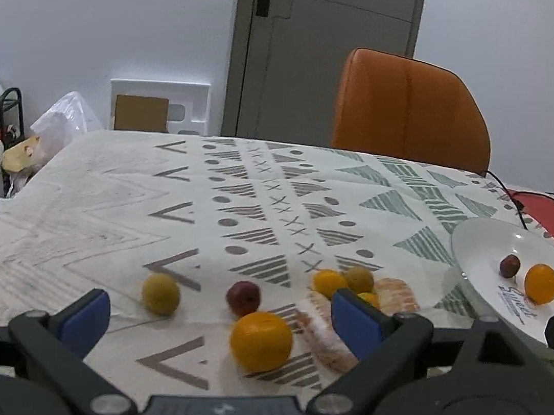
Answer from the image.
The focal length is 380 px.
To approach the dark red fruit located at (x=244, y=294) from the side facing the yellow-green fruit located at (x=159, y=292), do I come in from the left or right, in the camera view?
left
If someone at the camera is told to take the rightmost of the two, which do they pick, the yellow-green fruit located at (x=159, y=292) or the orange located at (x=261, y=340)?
the orange
